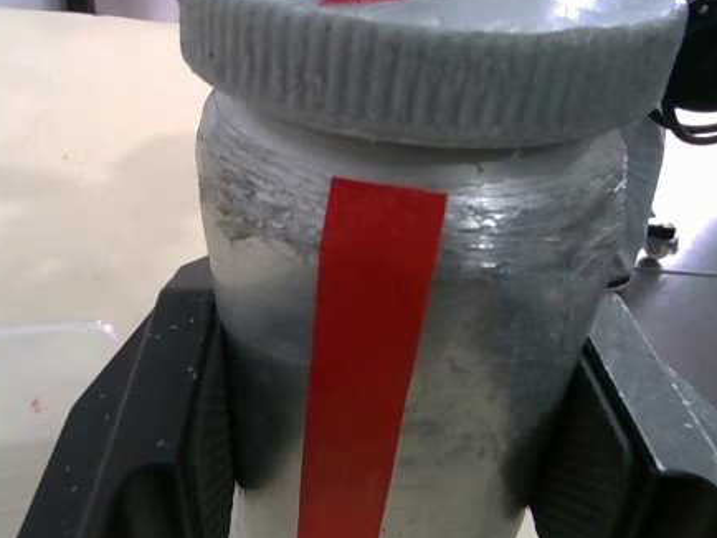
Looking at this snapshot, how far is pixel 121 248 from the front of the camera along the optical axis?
35.2 cm

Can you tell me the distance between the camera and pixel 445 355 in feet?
0.198

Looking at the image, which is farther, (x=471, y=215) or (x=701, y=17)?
(x=701, y=17)

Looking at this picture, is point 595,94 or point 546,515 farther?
point 546,515

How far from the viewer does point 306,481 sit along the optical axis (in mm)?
69

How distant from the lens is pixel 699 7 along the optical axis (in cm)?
29.5

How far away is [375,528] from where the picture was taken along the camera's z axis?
72 mm

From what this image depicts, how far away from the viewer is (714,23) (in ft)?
0.971

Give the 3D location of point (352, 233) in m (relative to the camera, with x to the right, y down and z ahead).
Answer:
(-0.001, -0.003, 0.056)

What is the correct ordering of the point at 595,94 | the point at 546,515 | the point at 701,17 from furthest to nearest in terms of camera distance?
the point at 701,17, the point at 546,515, the point at 595,94

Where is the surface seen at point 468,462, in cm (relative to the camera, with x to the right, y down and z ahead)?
(1.1, 2.0, 6.8)

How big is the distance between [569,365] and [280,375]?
29mm

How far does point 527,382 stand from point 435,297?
15 mm

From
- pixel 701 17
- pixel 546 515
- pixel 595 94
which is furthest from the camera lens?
pixel 701 17

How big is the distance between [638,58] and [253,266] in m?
0.039

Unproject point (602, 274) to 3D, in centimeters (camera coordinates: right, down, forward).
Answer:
(2.4, 0.1, 6.5)

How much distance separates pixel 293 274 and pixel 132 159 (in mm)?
413

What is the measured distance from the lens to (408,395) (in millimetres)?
62

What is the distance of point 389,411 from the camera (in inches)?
2.48

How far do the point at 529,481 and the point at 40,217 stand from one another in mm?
364

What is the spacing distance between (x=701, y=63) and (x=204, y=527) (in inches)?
12.95

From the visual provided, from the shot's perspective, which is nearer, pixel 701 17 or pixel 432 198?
pixel 432 198

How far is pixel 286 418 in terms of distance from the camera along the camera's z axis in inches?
2.65
